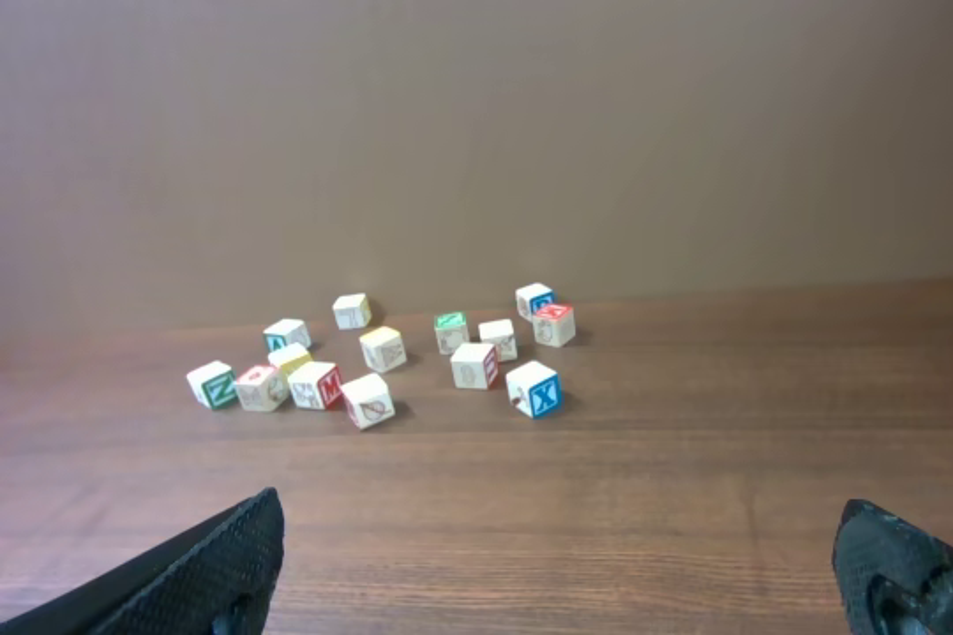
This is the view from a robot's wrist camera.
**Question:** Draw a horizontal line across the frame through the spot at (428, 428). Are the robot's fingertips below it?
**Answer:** Yes.

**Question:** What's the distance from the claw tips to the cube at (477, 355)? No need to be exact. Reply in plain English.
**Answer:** Straight-line range from the fingertips to the cube at (477, 355): 0.41 m.

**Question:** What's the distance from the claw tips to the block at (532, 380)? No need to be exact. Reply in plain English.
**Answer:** Straight-line range from the fingertips to the block at (532, 380): 0.35 m.

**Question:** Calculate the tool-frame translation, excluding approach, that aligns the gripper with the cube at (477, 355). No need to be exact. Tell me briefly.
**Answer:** Go 0.07 m left and 0.17 m down.

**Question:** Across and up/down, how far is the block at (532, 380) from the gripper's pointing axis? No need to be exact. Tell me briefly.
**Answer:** It's 0.02 m left and 0.16 m down.

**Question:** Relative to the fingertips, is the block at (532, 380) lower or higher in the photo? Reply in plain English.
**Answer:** In the photo, the block at (532, 380) appears higher than the fingertips.

